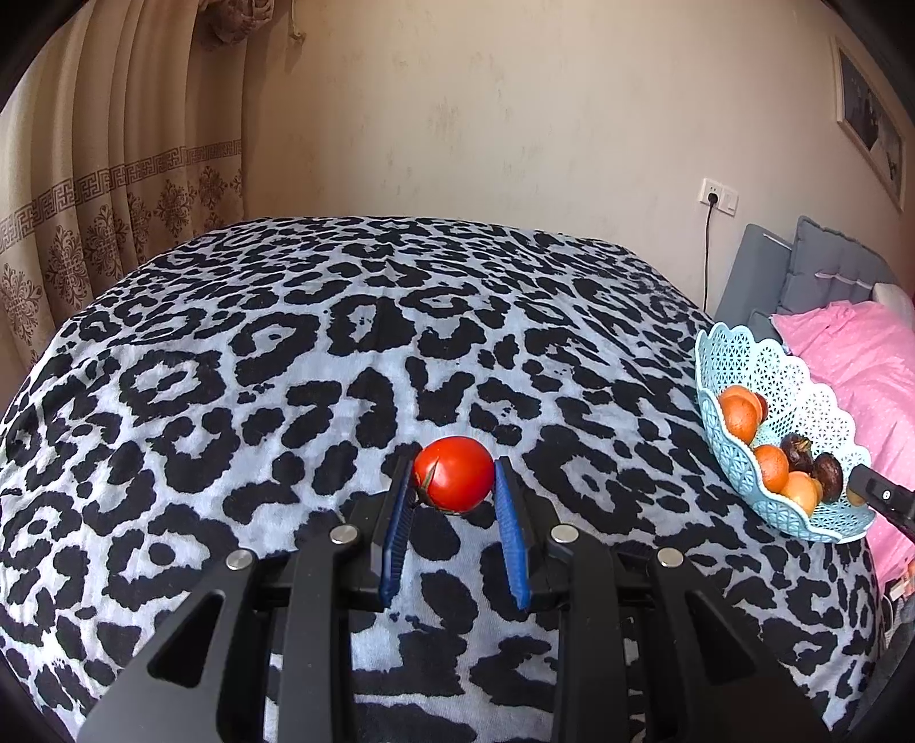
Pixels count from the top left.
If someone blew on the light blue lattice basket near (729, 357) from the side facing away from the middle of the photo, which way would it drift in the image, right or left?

left

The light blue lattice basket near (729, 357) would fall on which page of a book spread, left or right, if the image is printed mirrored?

left

